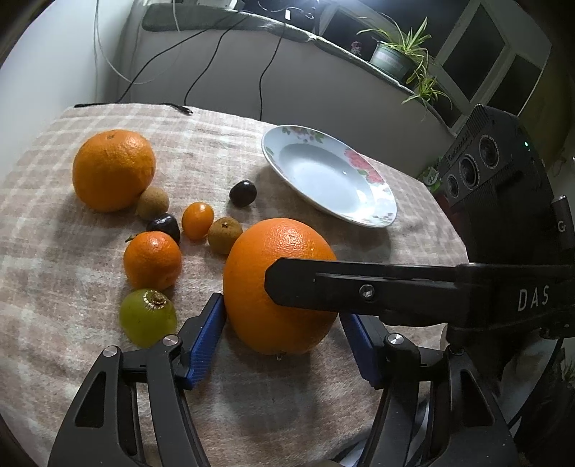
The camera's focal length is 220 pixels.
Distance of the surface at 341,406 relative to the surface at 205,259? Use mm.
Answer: 140 mm
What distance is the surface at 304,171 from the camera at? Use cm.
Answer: 25.9 cm
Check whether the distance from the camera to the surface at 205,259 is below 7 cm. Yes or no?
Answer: No
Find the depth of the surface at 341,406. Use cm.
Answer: 11.5 cm
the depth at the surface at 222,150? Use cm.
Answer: 23.6 cm
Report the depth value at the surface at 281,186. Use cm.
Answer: 23.5 cm
